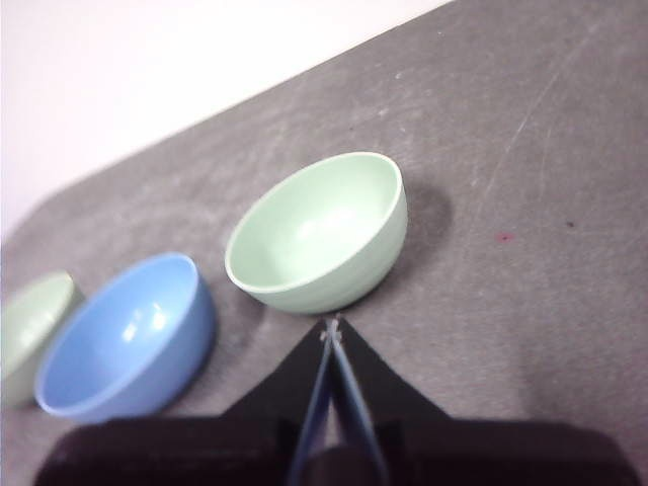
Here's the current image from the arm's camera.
1. what move, relative to the hand itself, reaches the blue bowl at pixel <126, 338>
(Unit: mm) Number only. Count left and up and forward as positive.
+174, -145, +217
2. Distance between end-effector fingertips and the green bowl at pixel <319, 234>? (Unit: mm) Number only.
246
